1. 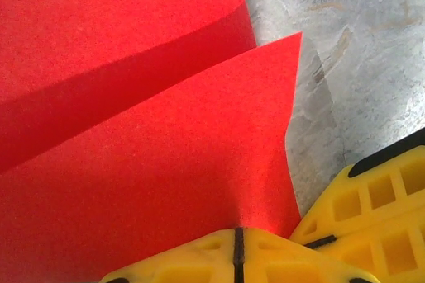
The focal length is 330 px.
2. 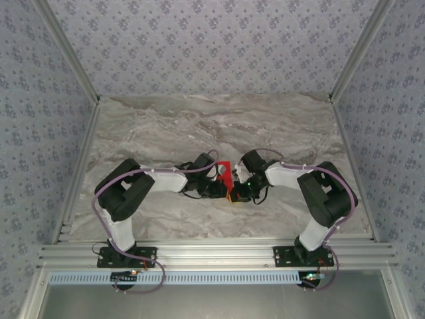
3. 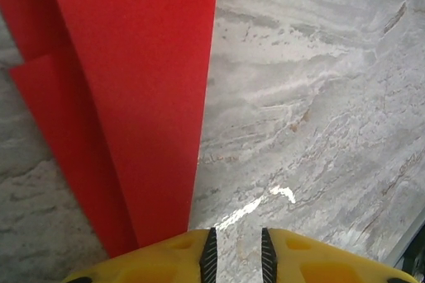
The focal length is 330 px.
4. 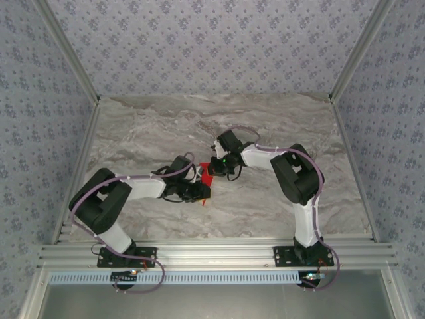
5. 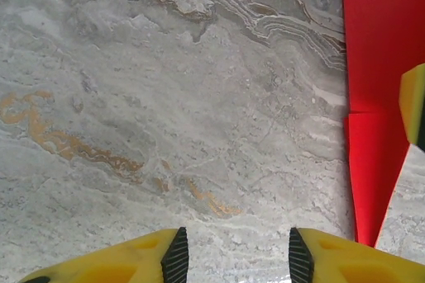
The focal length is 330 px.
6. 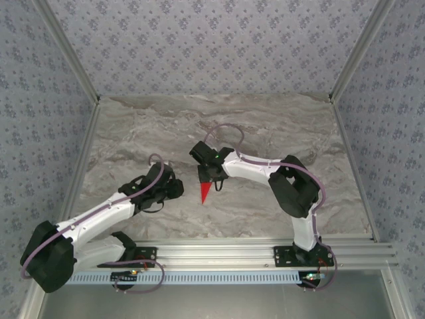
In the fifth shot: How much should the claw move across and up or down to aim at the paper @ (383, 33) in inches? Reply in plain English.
Just 3.6 inches right and 1.4 inches up.

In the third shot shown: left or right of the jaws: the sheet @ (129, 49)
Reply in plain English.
Confirmed: left.

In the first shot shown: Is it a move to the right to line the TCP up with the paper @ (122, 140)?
No.

